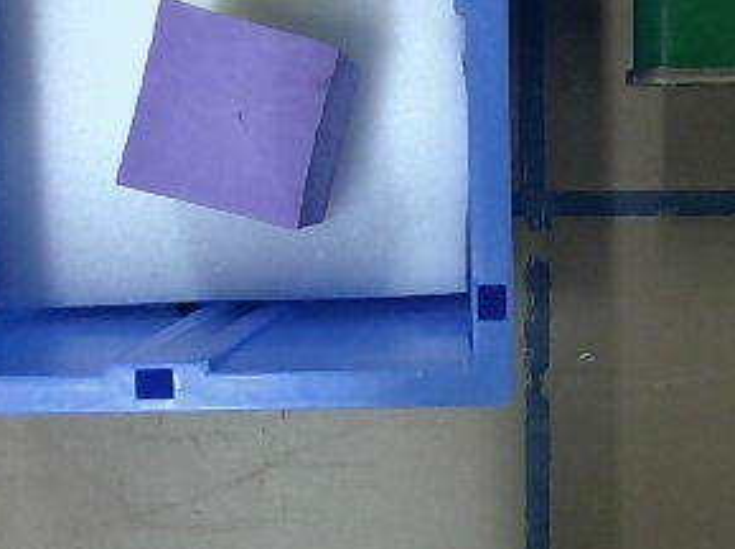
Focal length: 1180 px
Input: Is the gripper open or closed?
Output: No gripper is visible in the photo, so I can't tell.
Input: closer to camera: point (619, 268) or the purple block near (237, 118)?
Output: the purple block near (237, 118)
Input: Camera distance of point (52, 318)?
Output: 44.9 centimeters
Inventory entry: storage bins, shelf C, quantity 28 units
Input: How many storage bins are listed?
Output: 28 units
Input: Point (324, 280) from the purple block near (237, 118), distance?
Output: 8.3 centimeters
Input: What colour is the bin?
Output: The bin is blue.
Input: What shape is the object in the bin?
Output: It is shaped like a cube.
